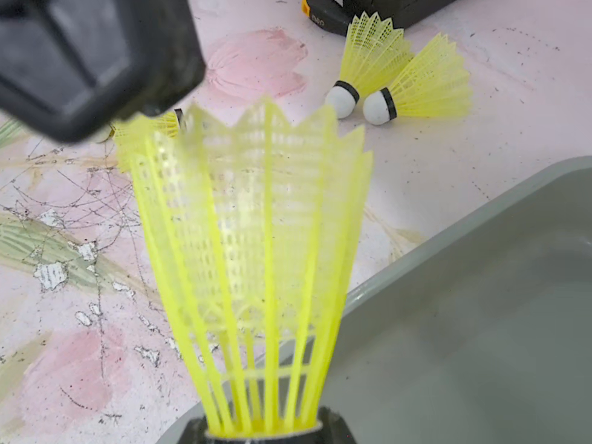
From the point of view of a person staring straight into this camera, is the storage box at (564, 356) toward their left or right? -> Left.
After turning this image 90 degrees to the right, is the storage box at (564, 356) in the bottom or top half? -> Bottom.
